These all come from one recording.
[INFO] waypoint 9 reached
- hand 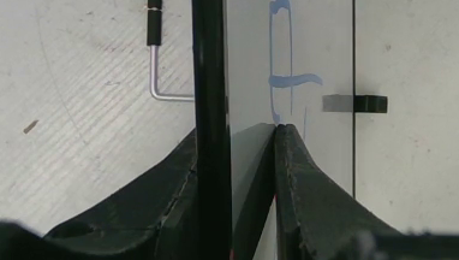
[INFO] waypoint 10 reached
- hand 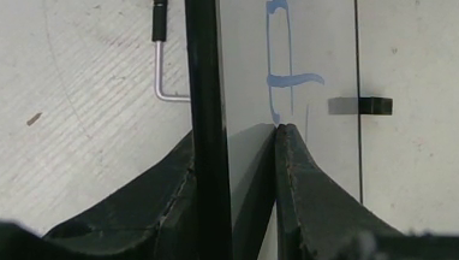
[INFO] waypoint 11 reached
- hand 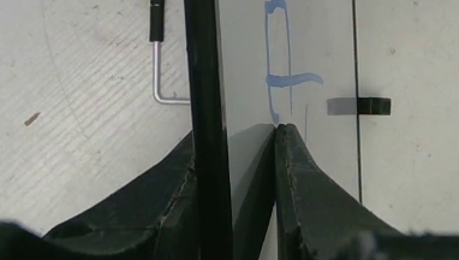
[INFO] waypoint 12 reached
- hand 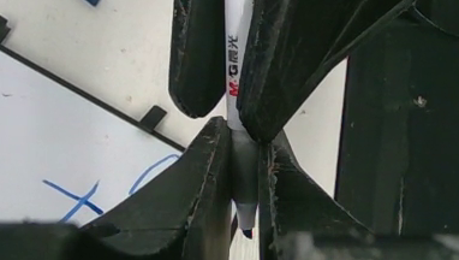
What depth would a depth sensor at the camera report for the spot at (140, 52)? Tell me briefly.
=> The depth at the spot at (140, 52) is 46.4 centimetres.
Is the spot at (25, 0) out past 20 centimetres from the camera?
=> yes
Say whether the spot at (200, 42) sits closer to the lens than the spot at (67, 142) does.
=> yes
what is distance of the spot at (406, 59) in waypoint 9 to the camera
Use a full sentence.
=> Along the camera's viewing axis, the spot at (406, 59) in waypoint 9 is 40.3 centimetres out.
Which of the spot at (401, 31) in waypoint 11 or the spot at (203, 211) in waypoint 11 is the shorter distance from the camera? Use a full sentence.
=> For the spot at (401, 31) in waypoint 11 versus the spot at (203, 211) in waypoint 11, closer to the camera is the spot at (203, 211) in waypoint 11.
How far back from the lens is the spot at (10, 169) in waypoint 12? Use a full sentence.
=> The depth at the spot at (10, 169) in waypoint 12 is 36.5 centimetres.
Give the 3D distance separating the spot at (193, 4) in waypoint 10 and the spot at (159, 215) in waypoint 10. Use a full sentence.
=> Taking depth into account, the spot at (193, 4) in waypoint 10 and the spot at (159, 215) in waypoint 10 are 3.9 centimetres apart.
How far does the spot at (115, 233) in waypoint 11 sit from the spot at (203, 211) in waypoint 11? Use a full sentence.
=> The real-world distance between the spot at (203, 211) in waypoint 11 and the spot at (115, 233) in waypoint 11 is approximately 2.6 centimetres.
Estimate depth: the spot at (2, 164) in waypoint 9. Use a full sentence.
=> The spot at (2, 164) in waypoint 9 sits 38.1 centimetres from the camera.
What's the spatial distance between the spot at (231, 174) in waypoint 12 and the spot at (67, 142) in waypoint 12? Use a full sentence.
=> The estimated distance from the spot at (67, 142) in waypoint 12 to the spot at (231, 174) in waypoint 12 is 30.5 centimetres.
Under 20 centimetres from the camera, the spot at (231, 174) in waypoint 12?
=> yes
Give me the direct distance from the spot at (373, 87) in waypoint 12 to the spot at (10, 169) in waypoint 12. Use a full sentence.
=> Measured point to point, the spot at (373, 87) in waypoint 12 and the spot at (10, 169) in waypoint 12 are 31.9 centimetres apart.
